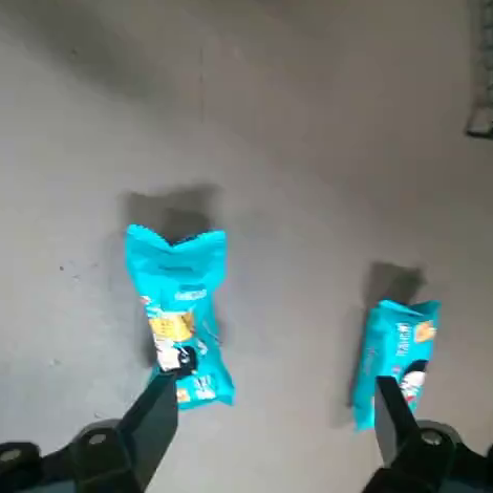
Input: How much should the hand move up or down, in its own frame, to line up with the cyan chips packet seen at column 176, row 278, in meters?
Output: Move the gripper 0.029 meters up.
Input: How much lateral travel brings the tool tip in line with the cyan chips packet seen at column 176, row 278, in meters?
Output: Around 0.057 meters to the left.
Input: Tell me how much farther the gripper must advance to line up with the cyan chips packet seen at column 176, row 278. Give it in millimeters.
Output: 63 millimeters ahead.
